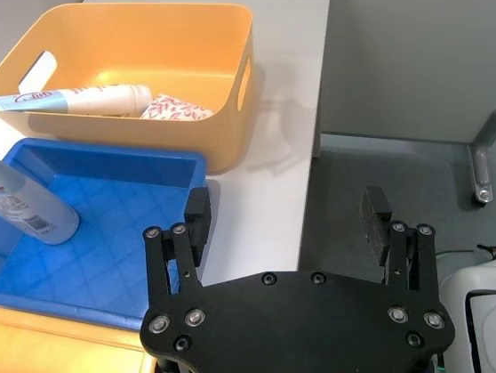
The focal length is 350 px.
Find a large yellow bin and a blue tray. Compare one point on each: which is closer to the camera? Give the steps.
Large yellow bin: at (29, 342), depth ≈ 34.3 cm
Blue tray: at (124, 190), depth ≈ 45.0 cm
Comparison: 34.3 < 45.0
Closer to the camera: large yellow bin
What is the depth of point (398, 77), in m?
1.07
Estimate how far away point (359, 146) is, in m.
1.45
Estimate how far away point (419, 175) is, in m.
1.35
